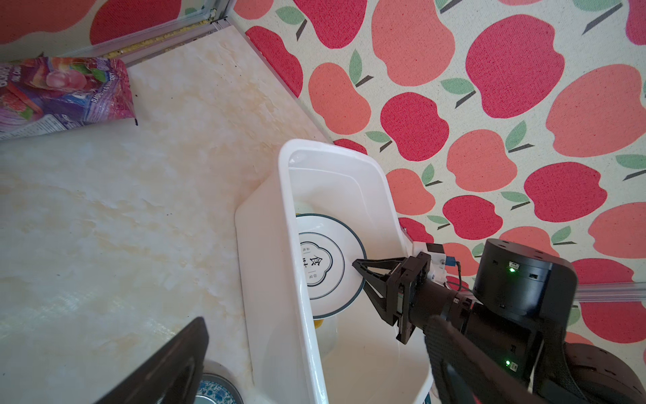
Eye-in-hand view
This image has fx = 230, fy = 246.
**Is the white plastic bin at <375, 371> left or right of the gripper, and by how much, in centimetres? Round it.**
right by 9 cm

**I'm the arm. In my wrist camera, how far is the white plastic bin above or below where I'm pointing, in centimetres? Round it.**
down by 30 cm

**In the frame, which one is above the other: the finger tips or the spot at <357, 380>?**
the finger tips

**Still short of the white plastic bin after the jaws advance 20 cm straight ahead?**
no

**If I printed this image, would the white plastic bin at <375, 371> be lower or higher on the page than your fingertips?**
lower

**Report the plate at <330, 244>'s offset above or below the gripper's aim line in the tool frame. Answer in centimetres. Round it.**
down by 13 cm

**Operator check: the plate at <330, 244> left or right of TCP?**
right

